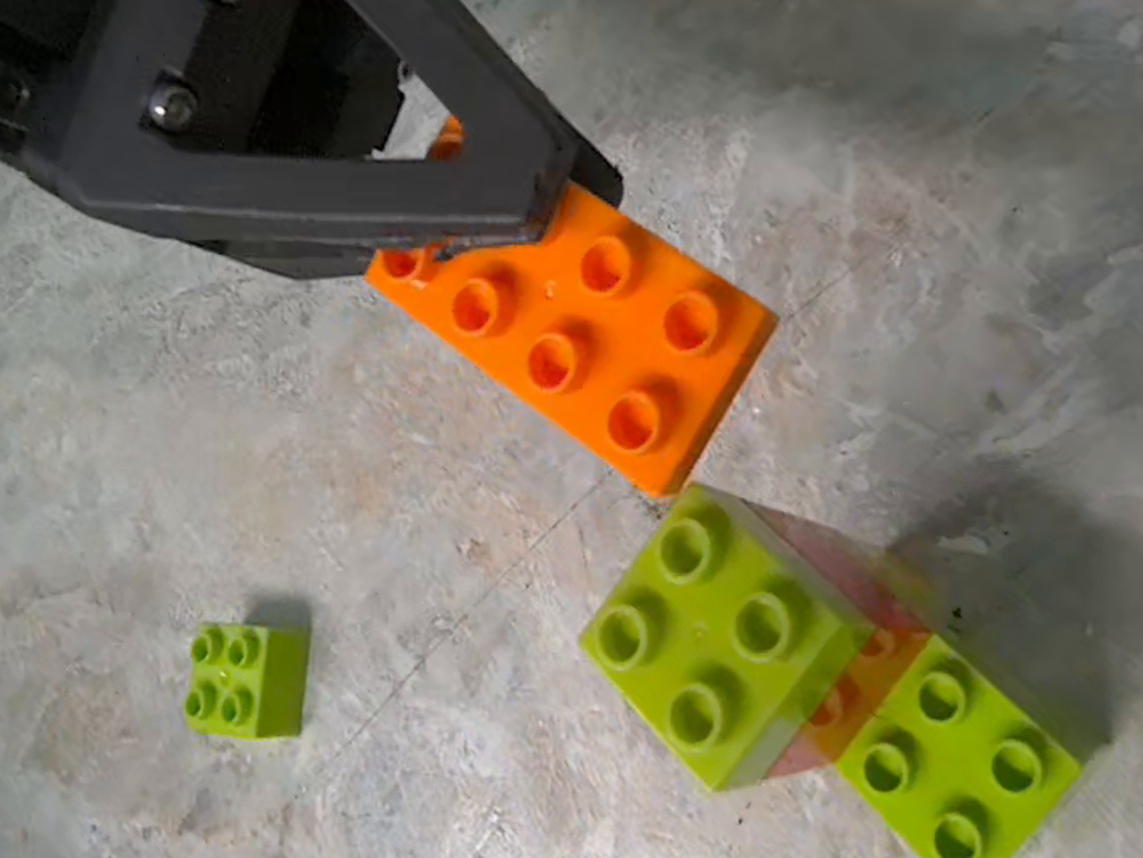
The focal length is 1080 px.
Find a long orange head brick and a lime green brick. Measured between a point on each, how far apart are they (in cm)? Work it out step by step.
Long orange head brick: at (599, 324), depth ≈ 16.0 cm
Lime green brick: at (727, 637), depth ≈ 16.6 cm
Gap across the image ≈ 4.9 cm
Depth gap = 16.6 - 16.0 = 0.6 cm
Straight-line distance = √(gap across the image² + depth gap²) = √(4.9² + 0.6²) = 4.9 cm
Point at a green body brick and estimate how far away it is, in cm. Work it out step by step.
Pixel: (961, 772)
Edge pixels: (897, 833), (1012, 703)
Apparent size = √((1012 - 897)² + (833 - 703)²) = 174 px
Physical size ≈ 3.1 cm
Distance = focal length × physical size / apparent size = 1080 × 3.1 / 174 = 19.2 cm
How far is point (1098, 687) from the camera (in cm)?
23.6
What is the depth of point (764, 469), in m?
0.281
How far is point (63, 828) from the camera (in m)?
0.386
